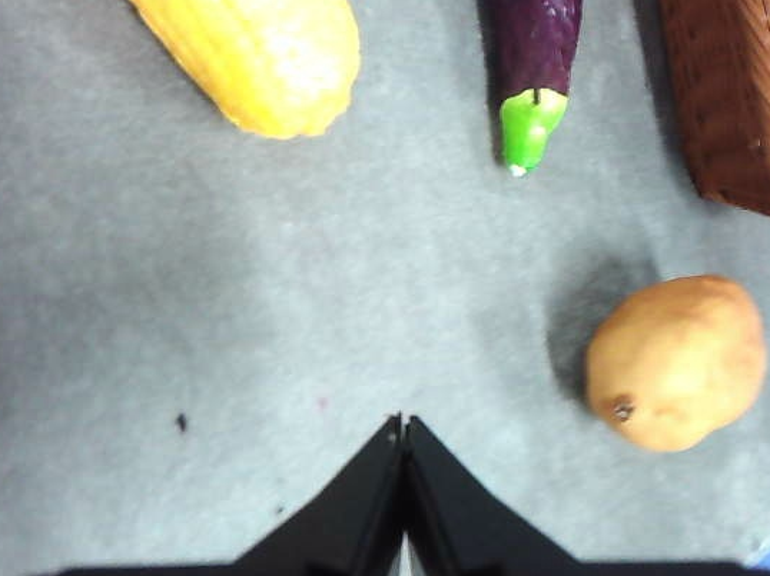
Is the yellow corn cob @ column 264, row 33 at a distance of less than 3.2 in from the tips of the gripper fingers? No.
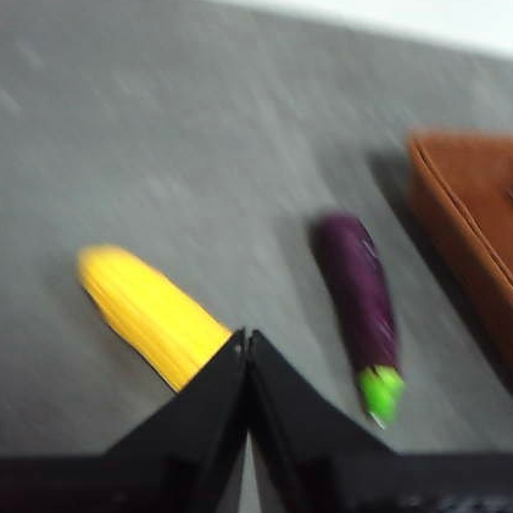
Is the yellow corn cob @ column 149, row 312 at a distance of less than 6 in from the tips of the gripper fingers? No.
